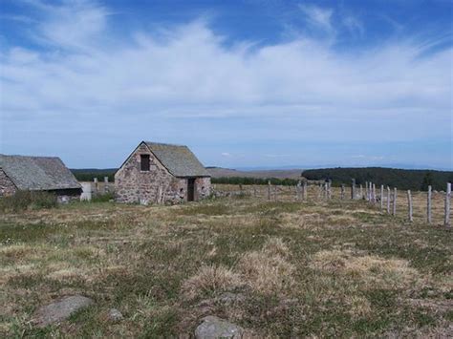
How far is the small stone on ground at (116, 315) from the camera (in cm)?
722.7
